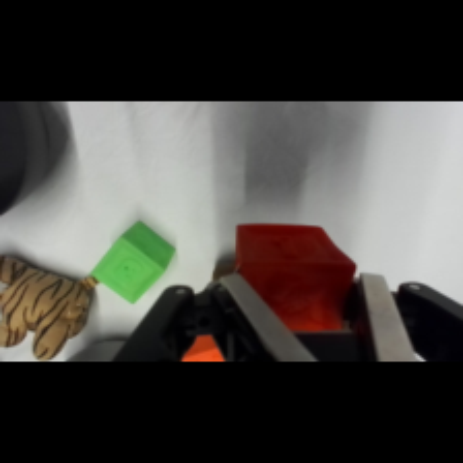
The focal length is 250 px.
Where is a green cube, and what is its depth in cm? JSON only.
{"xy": [141, 257], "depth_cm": 24.4}
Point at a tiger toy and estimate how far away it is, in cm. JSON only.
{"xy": [54, 306], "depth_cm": 26.5}
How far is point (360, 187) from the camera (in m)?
0.26
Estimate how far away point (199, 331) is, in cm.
10.9
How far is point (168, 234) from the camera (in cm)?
28.5
